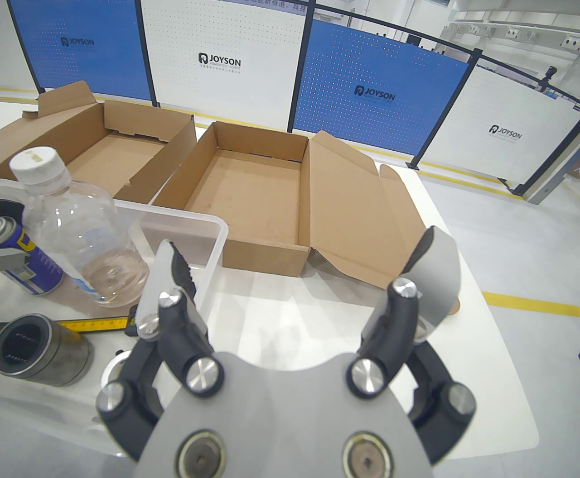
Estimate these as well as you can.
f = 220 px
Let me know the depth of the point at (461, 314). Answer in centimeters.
32.0 centimeters
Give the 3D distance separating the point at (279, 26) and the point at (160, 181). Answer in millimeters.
2136 millimeters
